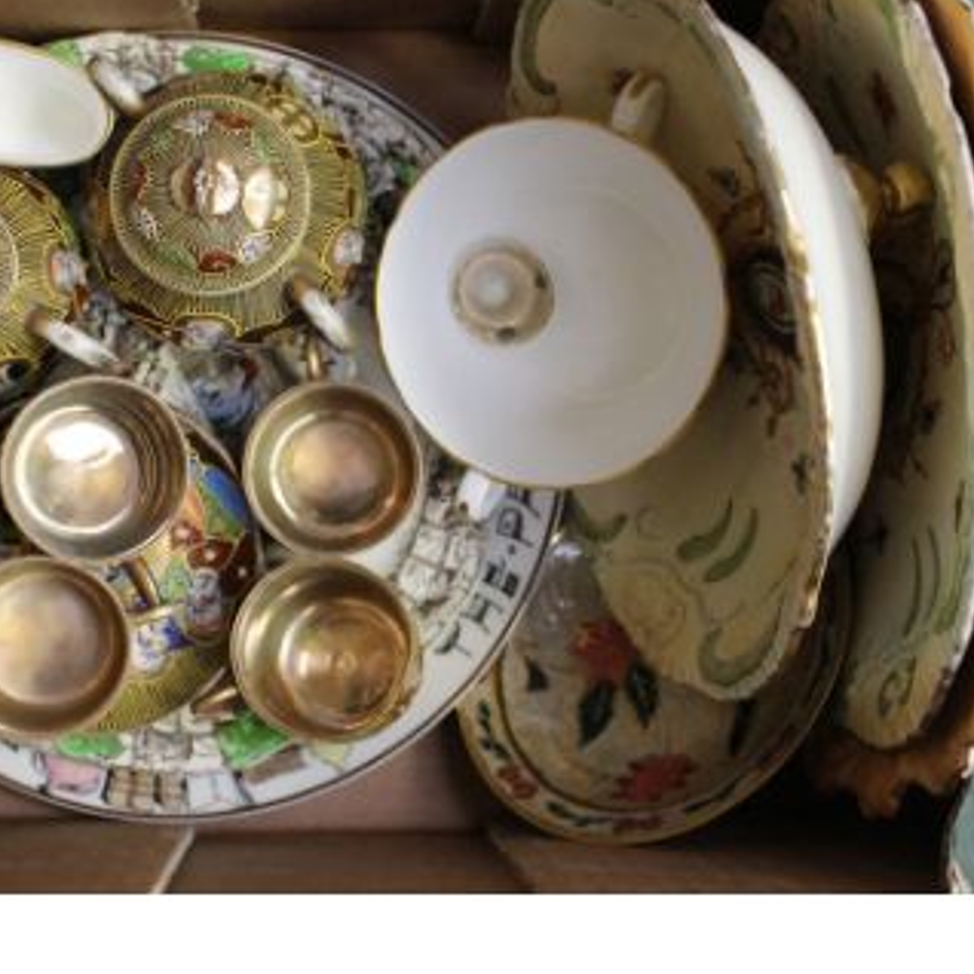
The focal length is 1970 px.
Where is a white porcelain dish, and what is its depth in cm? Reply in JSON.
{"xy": [828, 271], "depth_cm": 65.9}
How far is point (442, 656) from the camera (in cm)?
86.2
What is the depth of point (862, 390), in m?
0.675
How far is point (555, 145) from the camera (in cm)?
83.4
